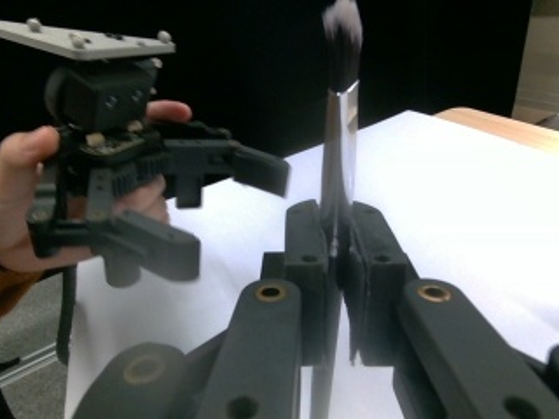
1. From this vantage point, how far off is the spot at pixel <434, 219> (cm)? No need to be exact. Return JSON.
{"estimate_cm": 35}
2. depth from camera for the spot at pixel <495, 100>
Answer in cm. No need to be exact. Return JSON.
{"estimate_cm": 118}
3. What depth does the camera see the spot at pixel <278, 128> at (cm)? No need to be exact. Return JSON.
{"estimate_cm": 85}
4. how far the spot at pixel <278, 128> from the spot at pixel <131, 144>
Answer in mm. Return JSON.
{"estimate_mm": 651}
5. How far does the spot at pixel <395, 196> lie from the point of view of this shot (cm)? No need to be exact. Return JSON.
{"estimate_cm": 39}
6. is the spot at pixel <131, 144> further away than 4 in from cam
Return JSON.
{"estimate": true}
